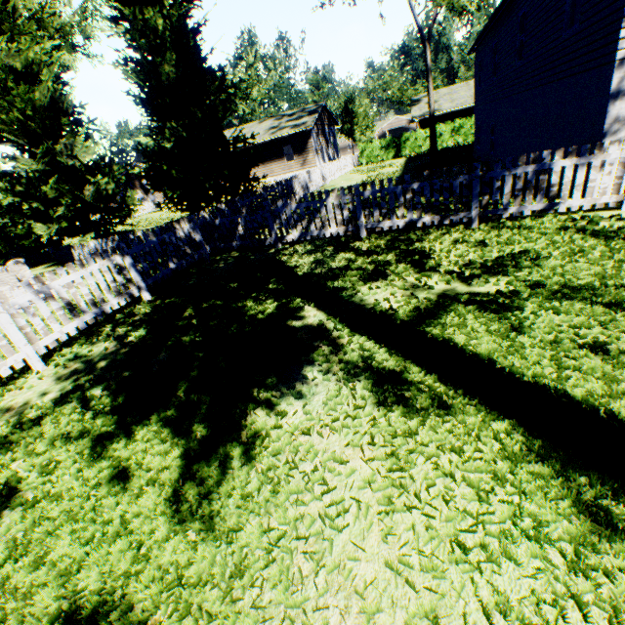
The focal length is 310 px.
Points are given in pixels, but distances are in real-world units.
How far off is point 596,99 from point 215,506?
10434 millimetres

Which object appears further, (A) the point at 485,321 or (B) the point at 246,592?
(A) the point at 485,321

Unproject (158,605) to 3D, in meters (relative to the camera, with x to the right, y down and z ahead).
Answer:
(-0.97, 1.85, 1.97)

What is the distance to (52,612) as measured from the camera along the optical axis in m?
2.05

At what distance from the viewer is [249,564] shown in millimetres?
2027

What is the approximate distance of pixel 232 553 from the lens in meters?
2.15

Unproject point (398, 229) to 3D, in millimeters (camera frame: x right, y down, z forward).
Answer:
(2284, -2206, 8258)

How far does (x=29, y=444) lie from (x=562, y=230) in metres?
8.93

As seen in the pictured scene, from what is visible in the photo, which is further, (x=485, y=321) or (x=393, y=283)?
(x=393, y=283)

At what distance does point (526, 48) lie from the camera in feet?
36.4

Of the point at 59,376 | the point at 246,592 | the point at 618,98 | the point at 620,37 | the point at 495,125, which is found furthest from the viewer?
the point at 495,125

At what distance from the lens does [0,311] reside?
197 inches

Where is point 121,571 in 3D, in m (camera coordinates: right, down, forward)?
(-1.34, 1.81, 2.19)

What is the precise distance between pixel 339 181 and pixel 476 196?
18033mm

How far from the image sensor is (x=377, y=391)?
322 centimetres

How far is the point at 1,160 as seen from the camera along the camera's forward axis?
1231 cm

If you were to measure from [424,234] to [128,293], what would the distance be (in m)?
7.05

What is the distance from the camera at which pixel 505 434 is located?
2.50m

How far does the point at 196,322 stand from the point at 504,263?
548cm

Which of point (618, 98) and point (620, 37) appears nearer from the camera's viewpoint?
point (620, 37)

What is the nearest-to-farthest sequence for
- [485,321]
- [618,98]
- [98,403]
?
[485,321] < [98,403] < [618,98]

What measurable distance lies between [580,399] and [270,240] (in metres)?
8.30

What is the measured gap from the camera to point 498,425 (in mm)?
2521
